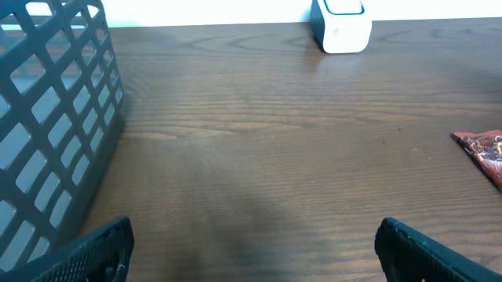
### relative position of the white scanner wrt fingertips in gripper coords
right by 0.148 m, up by 0.067 m and forward by 0.404 m

